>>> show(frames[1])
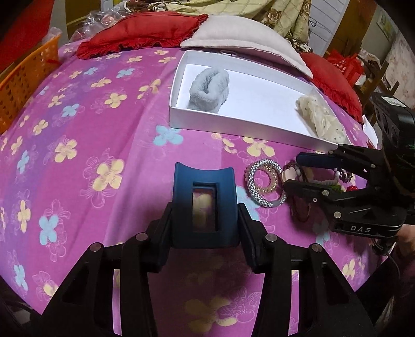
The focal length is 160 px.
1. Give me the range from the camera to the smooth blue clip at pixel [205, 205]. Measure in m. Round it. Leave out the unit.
0.15
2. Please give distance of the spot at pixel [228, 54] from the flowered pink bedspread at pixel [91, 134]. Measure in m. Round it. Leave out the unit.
0.40
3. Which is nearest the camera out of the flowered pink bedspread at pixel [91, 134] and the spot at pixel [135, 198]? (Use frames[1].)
spot at pixel [135, 198]
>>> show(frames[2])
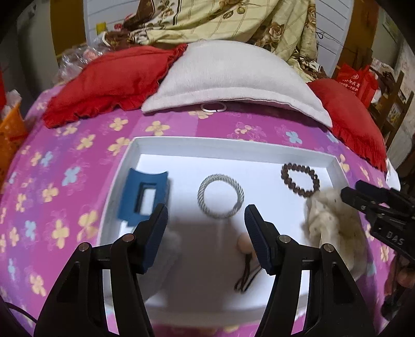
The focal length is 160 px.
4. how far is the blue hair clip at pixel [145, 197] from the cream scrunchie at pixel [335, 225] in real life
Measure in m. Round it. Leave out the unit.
0.24
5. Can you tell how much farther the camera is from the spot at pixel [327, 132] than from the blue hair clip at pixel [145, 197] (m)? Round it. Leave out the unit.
0.11
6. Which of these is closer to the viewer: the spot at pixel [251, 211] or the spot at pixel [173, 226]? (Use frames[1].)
spot at pixel [173, 226]
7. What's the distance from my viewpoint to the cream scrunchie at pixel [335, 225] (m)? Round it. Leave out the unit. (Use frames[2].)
0.14
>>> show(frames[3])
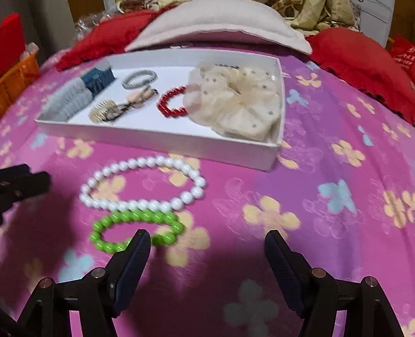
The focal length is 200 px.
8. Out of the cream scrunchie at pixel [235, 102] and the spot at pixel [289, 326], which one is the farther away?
cream scrunchie at pixel [235, 102]
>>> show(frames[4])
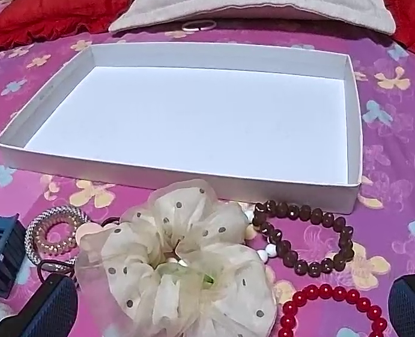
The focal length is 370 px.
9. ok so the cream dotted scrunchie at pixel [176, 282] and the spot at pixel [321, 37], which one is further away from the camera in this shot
spot at pixel [321, 37]
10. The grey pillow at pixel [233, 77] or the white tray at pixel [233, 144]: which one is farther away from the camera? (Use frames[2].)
grey pillow
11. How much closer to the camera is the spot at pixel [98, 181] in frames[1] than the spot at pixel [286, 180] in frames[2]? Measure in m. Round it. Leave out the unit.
0.07
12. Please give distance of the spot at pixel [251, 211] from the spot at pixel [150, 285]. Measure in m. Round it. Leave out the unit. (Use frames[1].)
0.12
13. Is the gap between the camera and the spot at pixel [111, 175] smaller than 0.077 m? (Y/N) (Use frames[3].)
N
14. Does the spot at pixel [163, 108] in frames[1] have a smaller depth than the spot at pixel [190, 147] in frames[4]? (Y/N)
Y
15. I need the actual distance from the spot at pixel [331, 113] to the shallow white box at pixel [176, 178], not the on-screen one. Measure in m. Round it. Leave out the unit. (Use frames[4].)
0.18
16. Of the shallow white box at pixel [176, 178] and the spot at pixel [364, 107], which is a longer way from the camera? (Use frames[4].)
spot at pixel [364, 107]
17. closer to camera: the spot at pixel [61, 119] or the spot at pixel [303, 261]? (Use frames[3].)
spot at pixel [303, 261]
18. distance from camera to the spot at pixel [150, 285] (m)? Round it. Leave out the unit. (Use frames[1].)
0.11
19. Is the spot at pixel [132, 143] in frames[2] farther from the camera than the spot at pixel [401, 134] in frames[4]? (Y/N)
N
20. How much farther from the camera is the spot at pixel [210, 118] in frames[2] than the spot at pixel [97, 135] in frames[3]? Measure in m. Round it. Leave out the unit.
0.09
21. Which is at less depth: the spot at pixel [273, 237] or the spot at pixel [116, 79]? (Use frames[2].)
spot at pixel [273, 237]
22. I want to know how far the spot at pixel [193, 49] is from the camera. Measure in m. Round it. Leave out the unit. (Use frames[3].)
0.29
